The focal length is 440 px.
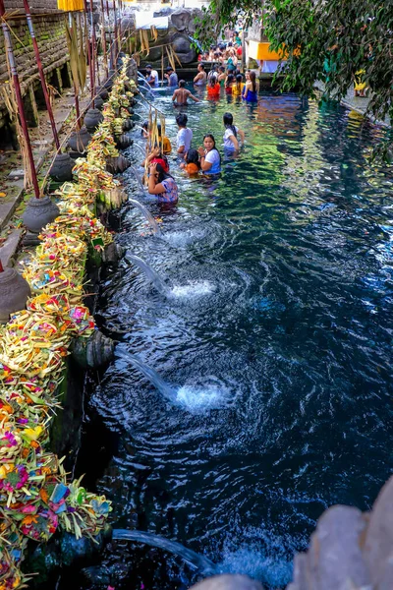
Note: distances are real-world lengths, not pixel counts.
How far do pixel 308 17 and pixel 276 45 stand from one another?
17.3 inches

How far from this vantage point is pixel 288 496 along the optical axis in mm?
4219

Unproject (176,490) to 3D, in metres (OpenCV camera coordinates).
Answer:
(-0.20, 1.90, 4.33)

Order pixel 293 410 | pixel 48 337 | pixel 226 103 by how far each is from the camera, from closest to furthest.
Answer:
pixel 48 337 < pixel 293 410 < pixel 226 103

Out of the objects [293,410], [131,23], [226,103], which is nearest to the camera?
[293,410]

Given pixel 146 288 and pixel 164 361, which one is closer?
pixel 164 361

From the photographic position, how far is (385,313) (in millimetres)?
6805

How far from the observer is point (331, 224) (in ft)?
31.8

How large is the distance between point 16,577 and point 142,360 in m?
3.36

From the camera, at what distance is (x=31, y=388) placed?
135 inches

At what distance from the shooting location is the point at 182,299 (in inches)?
289

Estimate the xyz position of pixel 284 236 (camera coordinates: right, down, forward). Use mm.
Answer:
(1841, -1224, 9289)

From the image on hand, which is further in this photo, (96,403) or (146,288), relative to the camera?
(146,288)

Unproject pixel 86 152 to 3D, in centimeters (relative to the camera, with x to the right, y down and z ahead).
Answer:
(-246, -319, 997)

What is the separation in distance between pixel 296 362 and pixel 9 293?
3.63 m

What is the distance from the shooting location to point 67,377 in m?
4.39

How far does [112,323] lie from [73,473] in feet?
9.09

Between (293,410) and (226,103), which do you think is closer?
(293,410)

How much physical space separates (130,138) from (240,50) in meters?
23.3

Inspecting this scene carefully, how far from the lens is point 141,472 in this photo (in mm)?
4496

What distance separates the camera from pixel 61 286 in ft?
15.4

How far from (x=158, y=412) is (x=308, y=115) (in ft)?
59.7

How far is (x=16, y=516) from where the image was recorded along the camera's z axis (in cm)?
294
